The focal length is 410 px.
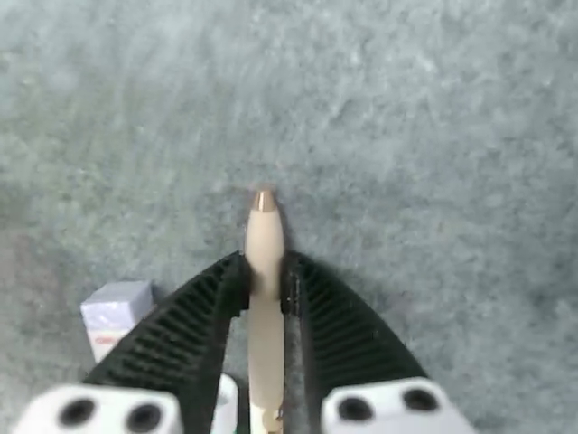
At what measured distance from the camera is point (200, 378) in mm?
86

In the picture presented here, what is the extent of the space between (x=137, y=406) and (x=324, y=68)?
0.084m

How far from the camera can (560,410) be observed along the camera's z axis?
0.121m

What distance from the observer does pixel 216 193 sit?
0.117 metres

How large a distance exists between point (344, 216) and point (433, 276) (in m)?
0.030

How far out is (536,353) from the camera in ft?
0.383

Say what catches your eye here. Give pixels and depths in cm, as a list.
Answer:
- beige pen (263, 245): 11.4 cm
- eraser (116, 312): 11.7 cm

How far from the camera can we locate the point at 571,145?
10.0cm

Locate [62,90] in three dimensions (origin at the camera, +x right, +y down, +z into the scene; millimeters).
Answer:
(-61, -34, 114)

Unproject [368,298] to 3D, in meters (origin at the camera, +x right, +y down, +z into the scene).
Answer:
(0.025, 0.025, 0.119)

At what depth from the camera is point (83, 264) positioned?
0.130m

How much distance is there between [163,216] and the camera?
0.398 ft

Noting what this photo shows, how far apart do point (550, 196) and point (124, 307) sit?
0.384 ft

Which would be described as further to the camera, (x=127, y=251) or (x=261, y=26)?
(x=127, y=251)

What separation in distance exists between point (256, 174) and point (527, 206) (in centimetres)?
7.1

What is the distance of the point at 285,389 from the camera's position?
0.434 ft

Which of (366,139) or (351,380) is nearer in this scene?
(351,380)

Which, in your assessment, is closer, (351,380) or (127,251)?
(351,380)
